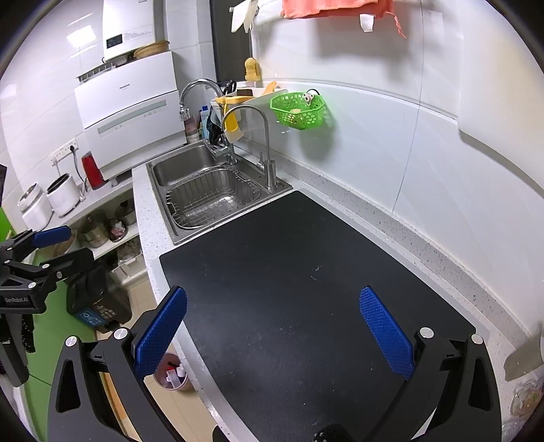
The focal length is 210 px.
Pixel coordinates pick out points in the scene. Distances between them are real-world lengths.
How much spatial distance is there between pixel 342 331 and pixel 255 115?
2.565ft

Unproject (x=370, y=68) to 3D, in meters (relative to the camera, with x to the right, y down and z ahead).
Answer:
(0.203, -0.343, 0.303)

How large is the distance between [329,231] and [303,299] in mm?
200

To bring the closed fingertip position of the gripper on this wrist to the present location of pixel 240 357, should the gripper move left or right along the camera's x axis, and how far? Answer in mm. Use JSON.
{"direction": "left", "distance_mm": 59}

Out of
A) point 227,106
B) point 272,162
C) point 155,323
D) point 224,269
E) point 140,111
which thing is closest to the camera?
point 155,323

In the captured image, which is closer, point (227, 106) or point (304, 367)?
point (304, 367)

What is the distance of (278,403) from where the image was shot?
0.240m

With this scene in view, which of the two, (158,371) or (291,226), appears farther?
(158,371)

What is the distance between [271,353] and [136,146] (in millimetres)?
1134

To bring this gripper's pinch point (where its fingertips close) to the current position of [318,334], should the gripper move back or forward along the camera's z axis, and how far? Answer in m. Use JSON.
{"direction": "forward", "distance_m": 0.196}

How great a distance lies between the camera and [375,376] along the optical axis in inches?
9.97

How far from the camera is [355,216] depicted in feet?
1.781

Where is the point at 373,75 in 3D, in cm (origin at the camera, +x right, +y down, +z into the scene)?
(20.8, -32.7, 31.1)

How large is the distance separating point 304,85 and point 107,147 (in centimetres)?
98.5

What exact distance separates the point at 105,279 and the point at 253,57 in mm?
1429

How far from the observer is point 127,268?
1.248m

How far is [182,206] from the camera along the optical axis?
78.6cm

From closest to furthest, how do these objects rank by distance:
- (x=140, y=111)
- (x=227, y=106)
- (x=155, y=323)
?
1. (x=155, y=323)
2. (x=227, y=106)
3. (x=140, y=111)

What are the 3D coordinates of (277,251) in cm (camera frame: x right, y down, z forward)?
(0.6, 4.7, 46.9)

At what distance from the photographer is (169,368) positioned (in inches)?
33.54

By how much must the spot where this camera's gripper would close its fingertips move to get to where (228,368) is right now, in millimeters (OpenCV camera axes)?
(-77, 192, 156)

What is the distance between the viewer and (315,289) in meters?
0.393

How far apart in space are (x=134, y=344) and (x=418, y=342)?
113mm

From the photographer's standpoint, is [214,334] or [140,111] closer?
[214,334]

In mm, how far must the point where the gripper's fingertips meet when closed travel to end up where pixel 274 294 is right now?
274

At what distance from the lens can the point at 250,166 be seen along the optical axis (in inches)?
31.43

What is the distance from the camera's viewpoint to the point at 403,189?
15.65 inches
